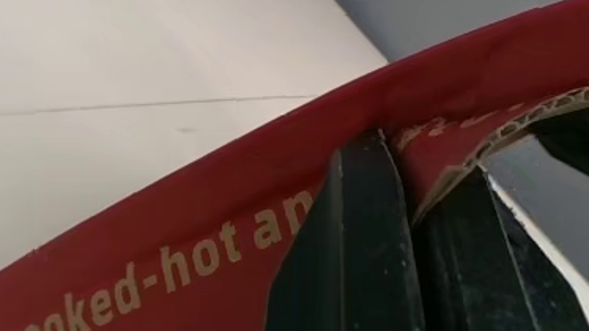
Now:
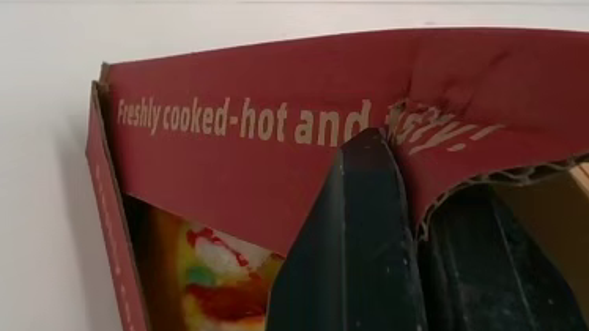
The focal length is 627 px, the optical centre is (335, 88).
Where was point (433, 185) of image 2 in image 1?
on the gripper
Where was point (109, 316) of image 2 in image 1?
out of view
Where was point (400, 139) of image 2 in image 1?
on the gripper
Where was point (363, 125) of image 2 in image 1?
moved
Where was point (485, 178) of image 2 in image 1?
on the gripper
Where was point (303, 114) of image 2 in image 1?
moved
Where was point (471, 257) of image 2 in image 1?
on the gripper
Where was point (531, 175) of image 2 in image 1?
on the gripper
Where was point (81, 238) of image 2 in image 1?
out of view
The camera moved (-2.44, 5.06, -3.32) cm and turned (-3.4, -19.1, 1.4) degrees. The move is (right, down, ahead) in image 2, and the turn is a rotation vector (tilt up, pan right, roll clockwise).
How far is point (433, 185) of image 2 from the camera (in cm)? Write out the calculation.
Match in image 1: it moves with the camera, so can't triangulate
Estimated depth ≈ 7.1 cm
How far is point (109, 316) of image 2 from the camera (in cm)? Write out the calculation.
Match in image 1: out of view, so can't triangulate
Estimated depth ≈ 21.9 cm
